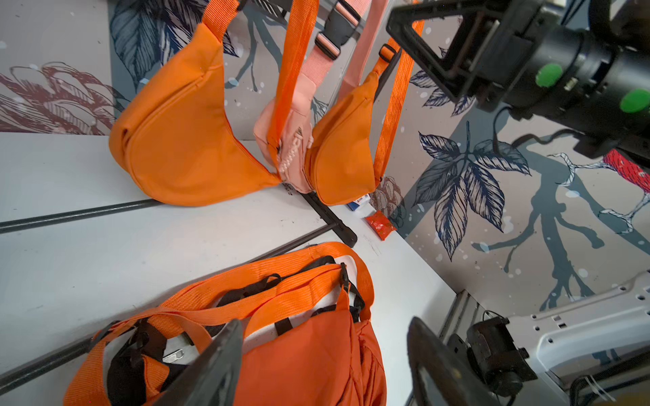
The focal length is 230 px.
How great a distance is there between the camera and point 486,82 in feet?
0.554

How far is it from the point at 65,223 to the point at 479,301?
934mm

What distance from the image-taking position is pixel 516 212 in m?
0.572

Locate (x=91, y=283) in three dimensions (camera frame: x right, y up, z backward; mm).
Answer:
(-302, -103, -296)

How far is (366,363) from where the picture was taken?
0.352 meters

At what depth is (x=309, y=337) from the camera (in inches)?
12.90

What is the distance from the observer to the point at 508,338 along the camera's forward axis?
1.191ft

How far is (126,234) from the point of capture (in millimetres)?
358

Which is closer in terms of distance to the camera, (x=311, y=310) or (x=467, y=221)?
(x=311, y=310)

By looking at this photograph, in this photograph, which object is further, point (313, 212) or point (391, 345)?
point (313, 212)

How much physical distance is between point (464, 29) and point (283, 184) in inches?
21.10

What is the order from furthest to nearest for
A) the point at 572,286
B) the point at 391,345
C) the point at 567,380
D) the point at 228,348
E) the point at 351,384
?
the point at 567,380, the point at 572,286, the point at 391,345, the point at 351,384, the point at 228,348

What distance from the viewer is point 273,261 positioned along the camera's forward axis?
0.424m

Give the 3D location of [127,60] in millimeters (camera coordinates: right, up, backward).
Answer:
(-398, 262, -461)

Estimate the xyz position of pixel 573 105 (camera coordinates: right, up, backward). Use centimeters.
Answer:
(19.3, 6.7, -17.5)

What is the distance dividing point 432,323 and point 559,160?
444 mm

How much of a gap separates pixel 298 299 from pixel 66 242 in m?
0.337

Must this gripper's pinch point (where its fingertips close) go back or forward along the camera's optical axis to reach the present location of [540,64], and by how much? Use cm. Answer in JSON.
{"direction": "forward", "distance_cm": 7.1}

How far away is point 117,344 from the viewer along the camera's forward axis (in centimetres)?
26.6

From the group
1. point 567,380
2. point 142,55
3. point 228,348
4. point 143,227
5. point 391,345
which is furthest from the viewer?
point 567,380

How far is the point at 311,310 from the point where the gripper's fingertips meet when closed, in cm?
33.6

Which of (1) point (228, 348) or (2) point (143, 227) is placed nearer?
(1) point (228, 348)

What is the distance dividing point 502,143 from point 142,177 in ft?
2.450

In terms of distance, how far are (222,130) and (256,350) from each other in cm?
29.1

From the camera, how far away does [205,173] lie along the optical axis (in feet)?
1.265

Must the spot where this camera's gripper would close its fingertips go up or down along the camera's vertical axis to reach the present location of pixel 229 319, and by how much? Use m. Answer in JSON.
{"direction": "down", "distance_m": 0.101}

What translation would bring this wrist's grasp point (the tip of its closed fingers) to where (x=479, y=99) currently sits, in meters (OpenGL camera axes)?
(0.121, 0.122, -0.082)
